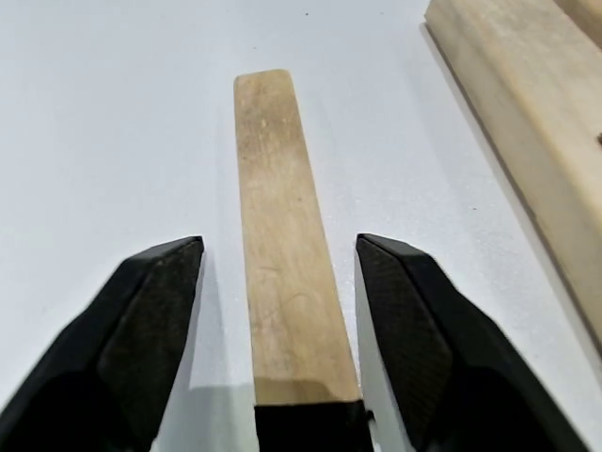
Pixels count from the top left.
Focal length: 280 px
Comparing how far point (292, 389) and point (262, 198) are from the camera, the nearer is point (292, 389).
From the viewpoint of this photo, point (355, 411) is seven centimetres away.
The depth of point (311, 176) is ten centimetres.
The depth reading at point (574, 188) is eight centimetres.
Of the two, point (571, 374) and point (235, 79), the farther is point (235, 79).
